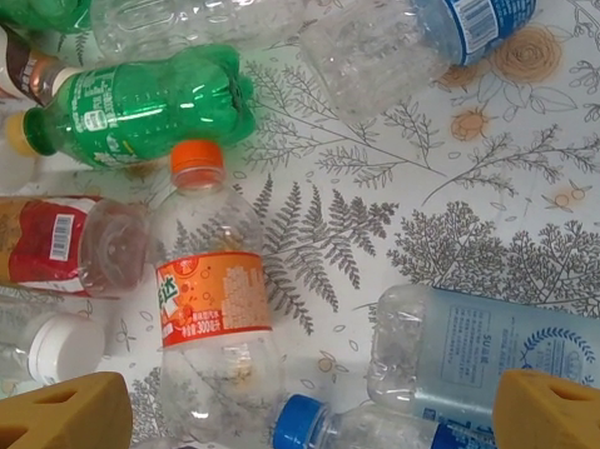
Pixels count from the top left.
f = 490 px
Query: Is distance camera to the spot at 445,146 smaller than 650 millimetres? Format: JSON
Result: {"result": true}
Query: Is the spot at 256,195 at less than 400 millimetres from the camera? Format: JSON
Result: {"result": true}
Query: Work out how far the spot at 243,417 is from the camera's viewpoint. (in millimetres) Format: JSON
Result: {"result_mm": 248}
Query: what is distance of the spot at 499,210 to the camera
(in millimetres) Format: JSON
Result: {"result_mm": 273}
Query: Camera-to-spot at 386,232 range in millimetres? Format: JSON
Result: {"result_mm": 286}
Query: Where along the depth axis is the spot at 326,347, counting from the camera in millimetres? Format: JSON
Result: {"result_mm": 279}
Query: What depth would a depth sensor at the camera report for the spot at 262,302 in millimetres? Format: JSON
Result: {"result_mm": 258}
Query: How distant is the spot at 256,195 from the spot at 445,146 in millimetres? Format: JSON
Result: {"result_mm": 119}
